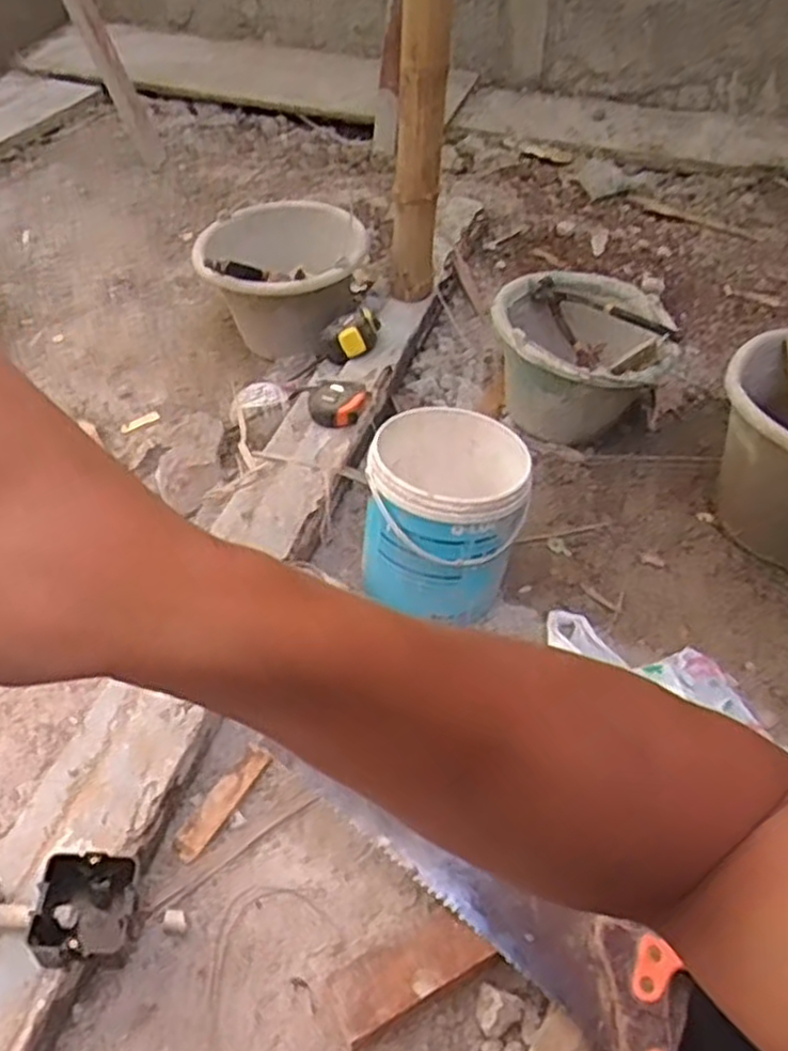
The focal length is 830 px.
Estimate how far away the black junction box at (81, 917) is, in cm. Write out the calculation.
Opposite edges: (65, 853), (65, 967)
True span ~ 8.6 cm
Apparent span = 967 - 853 = 114 px
Distance = focal length * true span / apparent span = 830 * 8.6 / 114 = 62.6 cm
